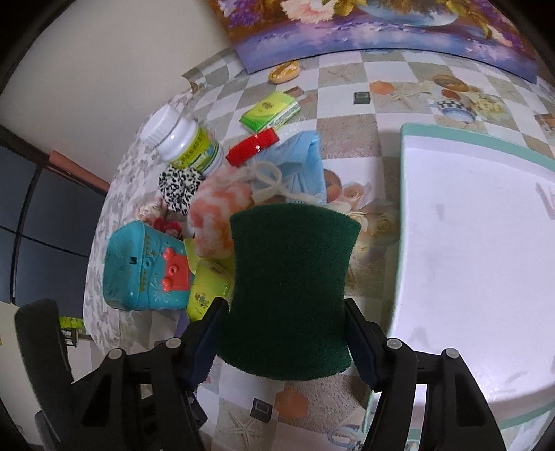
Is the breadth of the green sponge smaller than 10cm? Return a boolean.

True

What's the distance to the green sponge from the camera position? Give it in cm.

10.0cm.

